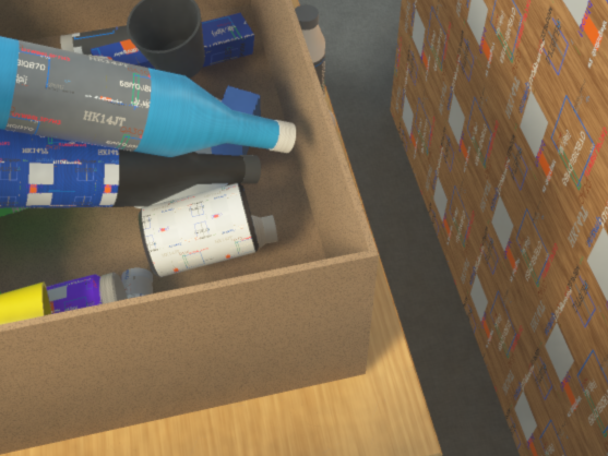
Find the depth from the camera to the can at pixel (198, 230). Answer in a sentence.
The range from the camera to the can at pixel (198, 230) is 0.796 m.
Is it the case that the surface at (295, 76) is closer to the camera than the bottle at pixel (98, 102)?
No.
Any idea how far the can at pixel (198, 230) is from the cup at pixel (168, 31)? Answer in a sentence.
The segment joining the can at pixel (198, 230) and the cup at pixel (168, 31) has a length of 0.312 m.
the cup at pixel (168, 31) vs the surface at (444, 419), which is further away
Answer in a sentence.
As for the cup at pixel (168, 31) and the surface at (444, 419), the farther away is the surface at (444, 419).
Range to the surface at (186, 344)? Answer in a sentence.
From the lens, the surface at (186, 344) is about 0.690 m away.
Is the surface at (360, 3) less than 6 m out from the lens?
Yes.
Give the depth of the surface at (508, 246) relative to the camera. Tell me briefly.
The camera depth at the surface at (508, 246) is 1.516 m.
